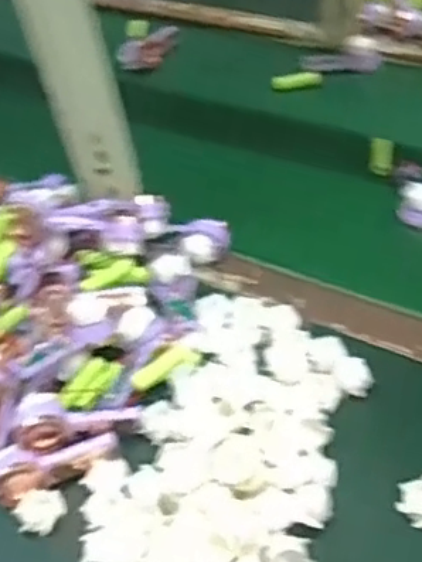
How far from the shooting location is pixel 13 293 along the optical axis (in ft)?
2.436

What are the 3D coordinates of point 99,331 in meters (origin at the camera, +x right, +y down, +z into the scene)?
(-0.091, 0.042, 0.711)

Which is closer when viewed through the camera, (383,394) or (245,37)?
(383,394)

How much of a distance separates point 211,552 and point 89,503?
0.124 meters

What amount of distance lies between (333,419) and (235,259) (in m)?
0.231

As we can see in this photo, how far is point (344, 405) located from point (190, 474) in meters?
0.132

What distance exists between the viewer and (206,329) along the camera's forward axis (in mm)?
723

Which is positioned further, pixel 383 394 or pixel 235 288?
pixel 235 288

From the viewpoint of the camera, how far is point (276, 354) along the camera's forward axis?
0.688 metres

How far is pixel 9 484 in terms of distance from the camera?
640 mm

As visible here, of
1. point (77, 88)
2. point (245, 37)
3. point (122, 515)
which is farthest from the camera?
point (245, 37)

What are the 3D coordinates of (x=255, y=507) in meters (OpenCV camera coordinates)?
(0.031, 0.153, 0.571)

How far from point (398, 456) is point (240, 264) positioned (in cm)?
27.4

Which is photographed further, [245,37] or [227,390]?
[245,37]

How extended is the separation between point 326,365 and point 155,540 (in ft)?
0.633

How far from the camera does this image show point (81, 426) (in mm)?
670

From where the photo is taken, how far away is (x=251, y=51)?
1.146 meters

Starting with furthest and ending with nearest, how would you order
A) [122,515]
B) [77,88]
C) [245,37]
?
[245,37] → [77,88] → [122,515]

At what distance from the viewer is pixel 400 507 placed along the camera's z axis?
576 millimetres

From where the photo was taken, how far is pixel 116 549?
0.606 m

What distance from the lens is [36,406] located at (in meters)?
0.650

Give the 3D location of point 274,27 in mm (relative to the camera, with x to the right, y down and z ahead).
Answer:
(86, -344, 1142)

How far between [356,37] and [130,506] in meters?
0.691
